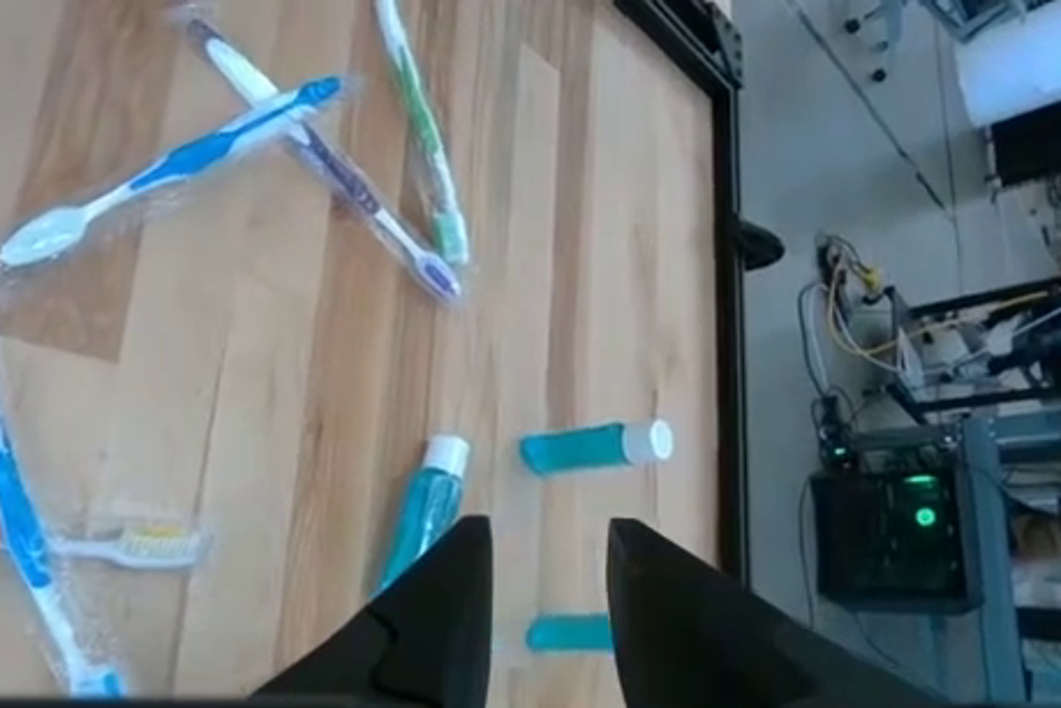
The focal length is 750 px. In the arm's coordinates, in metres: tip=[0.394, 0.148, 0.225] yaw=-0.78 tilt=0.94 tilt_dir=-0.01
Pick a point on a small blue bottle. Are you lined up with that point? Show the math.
Small blue bottle: pixel (620, 443)
Going straight down, the gripper lands at: (59, 577)
Error right in the picture ≈ 0.260 m
Error up in the picture ≈ 0.079 m
Picture right, in the arm's axes = (cos(yaw), sin(yaw)) = (cos(-0.78), sin(-0.78)) = (0.711, -0.703)
Picture up, in the arm's axes = (-sin(yaw), cos(yaw)) = (0.703, 0.711)
Move = error right × picture right + error up × picture up = 0.260 × (0.711, -0.703) + 0.079 × (0.703, 0.711) = (0.240, -0.127) m
New position = tip + move = (0.394, 0.148) + (0.240, -0.127) = (0.634, 0.021) m
Length of the move = √(0.240² + (-0.127)²) = 0.272 m
Lined up (within 0.02 m)? 0.272 ≥ 0.02, so no
